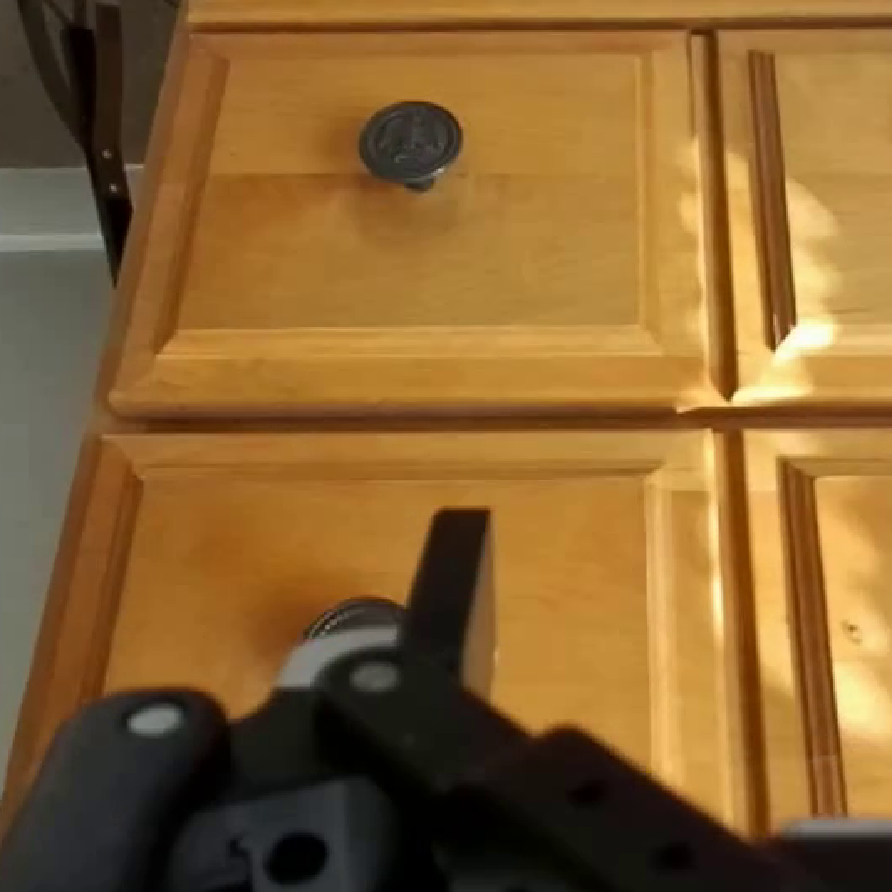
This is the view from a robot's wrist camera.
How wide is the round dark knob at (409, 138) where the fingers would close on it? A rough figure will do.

3 centimetres

